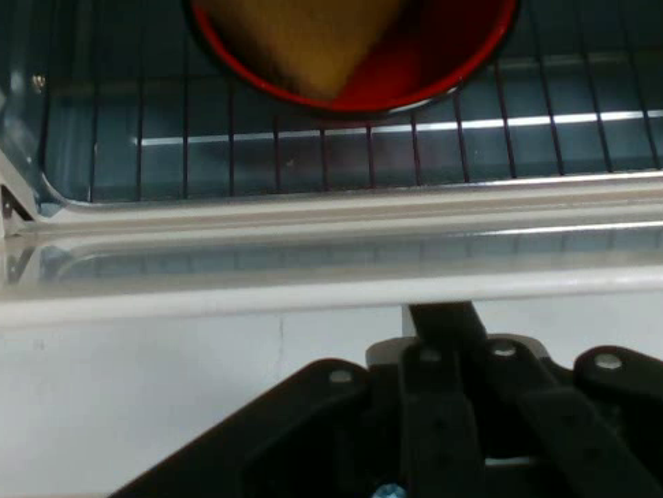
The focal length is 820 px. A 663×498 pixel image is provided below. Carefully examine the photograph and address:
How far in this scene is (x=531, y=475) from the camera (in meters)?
0.118

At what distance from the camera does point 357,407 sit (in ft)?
0.451

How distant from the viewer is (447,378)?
13.9 cm

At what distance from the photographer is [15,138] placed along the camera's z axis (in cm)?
39.0

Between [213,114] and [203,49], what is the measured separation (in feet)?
0.278

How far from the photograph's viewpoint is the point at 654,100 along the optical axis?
1.479 feet

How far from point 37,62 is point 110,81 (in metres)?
0.046

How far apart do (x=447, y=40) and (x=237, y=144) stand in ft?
0.429

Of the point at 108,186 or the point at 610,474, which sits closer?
the point at 610,474

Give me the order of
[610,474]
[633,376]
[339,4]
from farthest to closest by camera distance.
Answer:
[339,4] → [633,376] → [610,474]

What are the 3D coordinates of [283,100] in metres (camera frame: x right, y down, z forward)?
(-0.021, -0.065, 0.358)

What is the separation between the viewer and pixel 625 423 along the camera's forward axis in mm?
142

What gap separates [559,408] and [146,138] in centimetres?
36.6

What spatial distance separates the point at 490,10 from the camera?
36.5 centimetres

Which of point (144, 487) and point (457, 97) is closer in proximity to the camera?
point (144, 487)

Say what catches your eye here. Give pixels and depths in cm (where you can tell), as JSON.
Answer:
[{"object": "rack", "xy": [584, 134]}, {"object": "red bowl", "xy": [475, 12], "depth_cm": 37.4}]

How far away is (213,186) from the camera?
0.445 meters

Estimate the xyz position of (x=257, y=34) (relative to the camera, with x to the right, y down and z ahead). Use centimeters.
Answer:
(-3.2, -9.4, 36.2)
